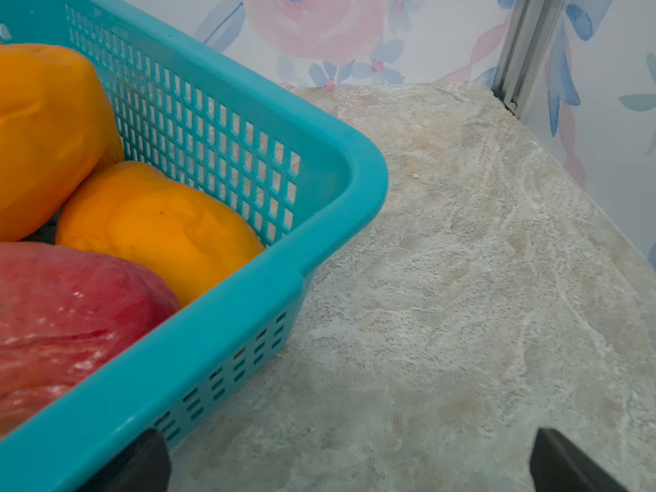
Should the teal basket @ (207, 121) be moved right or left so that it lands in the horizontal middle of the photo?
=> right
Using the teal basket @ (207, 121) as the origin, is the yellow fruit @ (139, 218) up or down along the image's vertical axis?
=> down
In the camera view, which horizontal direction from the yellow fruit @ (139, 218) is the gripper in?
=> right
